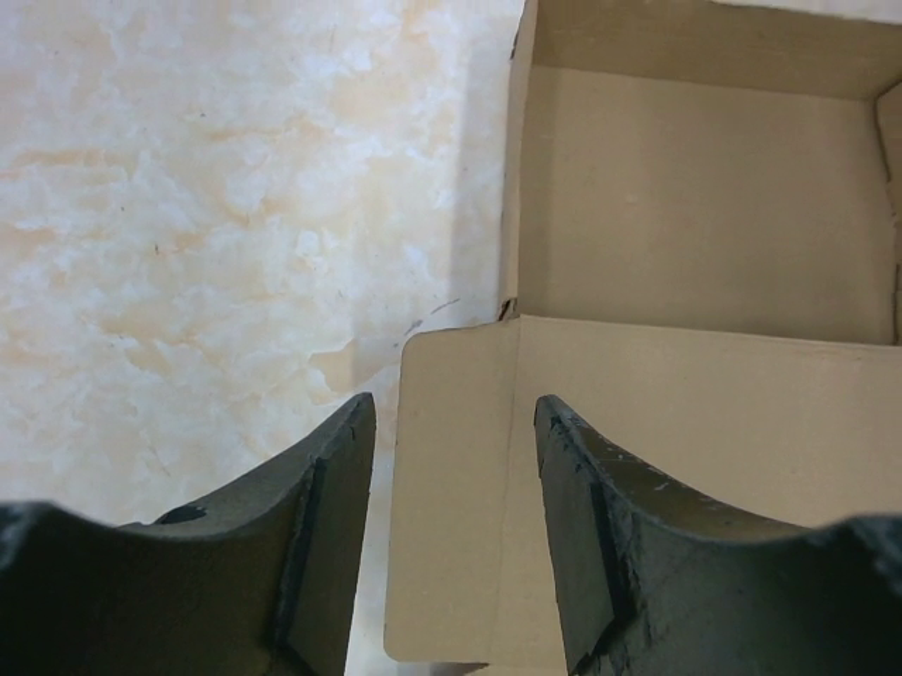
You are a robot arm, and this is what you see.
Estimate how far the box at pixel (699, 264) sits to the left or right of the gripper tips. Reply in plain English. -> Lining my fingers up with the box takes a sideways move of 14.8 centimetres right.
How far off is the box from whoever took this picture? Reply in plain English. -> The depth at the box is 34.2 centimetres.
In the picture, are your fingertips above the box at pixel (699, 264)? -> No.
